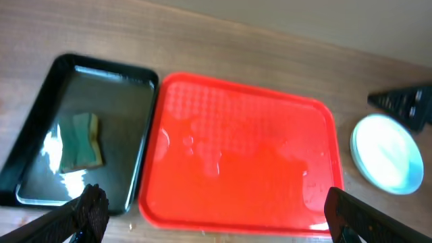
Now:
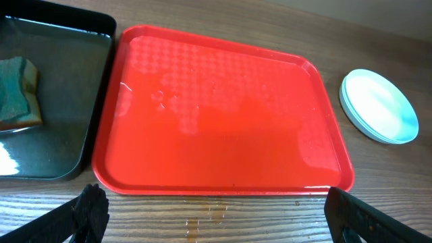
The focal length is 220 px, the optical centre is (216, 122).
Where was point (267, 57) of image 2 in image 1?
[286, 101]
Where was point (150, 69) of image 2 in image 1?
[183, 115]
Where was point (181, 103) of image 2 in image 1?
[207, 148]
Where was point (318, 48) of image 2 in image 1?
[338, 88]
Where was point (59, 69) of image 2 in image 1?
[113, 117]
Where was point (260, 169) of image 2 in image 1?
[266, 210]
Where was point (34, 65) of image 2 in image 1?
[96, 116]
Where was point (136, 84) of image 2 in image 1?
[171, 129]
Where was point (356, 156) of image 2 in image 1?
hidden
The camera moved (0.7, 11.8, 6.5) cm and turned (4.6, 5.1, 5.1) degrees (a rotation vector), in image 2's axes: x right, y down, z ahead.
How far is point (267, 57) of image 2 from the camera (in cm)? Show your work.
Match in image 1: (286, 101)
Lens distortion: small
Corrected for the turn = (286, 101) rotated by (-4.6, -5.1, -5.1) degrees = (263, 114)
Disparity in y = 114 - 57 = 57 px
Pixels from centre = 114 - 122 = -8 px
Depth = (focal length · move down - pixels from centre · move ahead) / disparity = (220 · 11.8 - (-8) · 6.5) / 57 = (2596 - (-52)) / 57 = 2648 / 57 = 46.5 cm
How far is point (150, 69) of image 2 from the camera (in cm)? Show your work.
Match in image 1: (183, 115)
Lens distortion: small
Corrected for the turn = (183, 115) rotated by (-4.6, -5.1, -5.1) degrees = (163, 137)
Disparity in y = 137 - 69 = 68 px
Pixels from centre = 137 - 122 = 15 px
Depth = (focal length · move down - pixels from centre · move ahead) / disparity = (220 · 11.8 - 15 · 6.5) / 68 = (2596 - 97.5) / 68 = 2498.5 / 68 = 36.7 cm
